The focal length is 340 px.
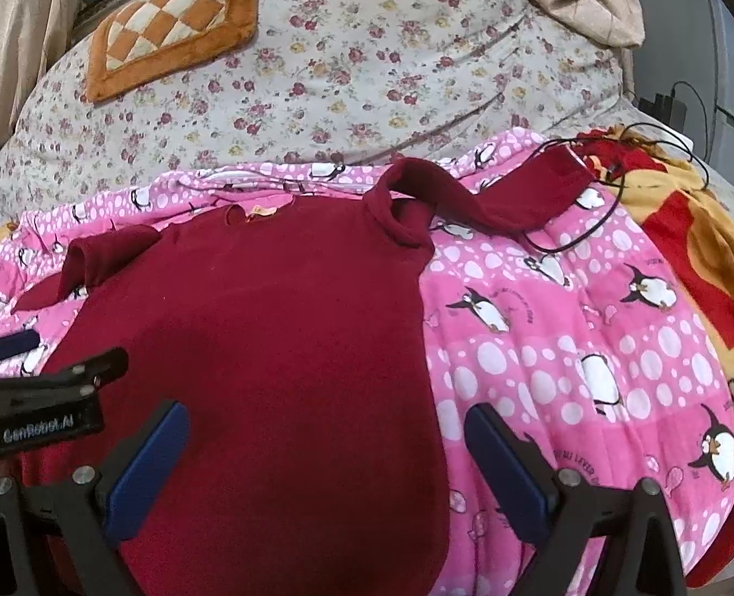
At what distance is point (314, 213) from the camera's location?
40.5cm

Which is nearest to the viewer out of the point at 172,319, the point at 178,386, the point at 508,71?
the point at 178,386

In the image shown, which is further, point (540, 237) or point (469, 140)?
point (469, 140)

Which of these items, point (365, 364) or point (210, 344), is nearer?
point (365, 364)

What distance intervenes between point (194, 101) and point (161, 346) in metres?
0.49

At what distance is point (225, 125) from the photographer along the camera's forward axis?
481mm

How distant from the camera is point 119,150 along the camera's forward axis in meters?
0.49

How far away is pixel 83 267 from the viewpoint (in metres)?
0.32

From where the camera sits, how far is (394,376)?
0.653ft

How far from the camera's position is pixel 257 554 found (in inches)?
5.02

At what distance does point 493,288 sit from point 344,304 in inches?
4.95

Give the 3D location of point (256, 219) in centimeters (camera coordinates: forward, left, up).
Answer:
(42.5, 14.7, 10.7)

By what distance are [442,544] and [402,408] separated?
0.267 feet

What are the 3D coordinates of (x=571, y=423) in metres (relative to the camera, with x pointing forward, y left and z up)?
(0.158, -0.121, -0.070)

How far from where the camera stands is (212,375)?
211mm

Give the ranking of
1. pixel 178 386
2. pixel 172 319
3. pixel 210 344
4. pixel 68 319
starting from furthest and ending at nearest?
pixel 68 319
pixel 172 319
pixel 210 344
pixel 178 386

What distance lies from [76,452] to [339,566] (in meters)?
0.20

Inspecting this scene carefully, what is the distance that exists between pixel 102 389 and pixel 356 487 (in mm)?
213

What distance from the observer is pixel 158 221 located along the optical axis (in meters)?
0.48

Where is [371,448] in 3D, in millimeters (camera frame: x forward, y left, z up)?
(167, -4, -80)

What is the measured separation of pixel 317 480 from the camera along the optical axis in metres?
0.16

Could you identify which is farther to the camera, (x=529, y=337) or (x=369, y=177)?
(x=369, y=177)

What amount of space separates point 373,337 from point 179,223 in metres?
0.39
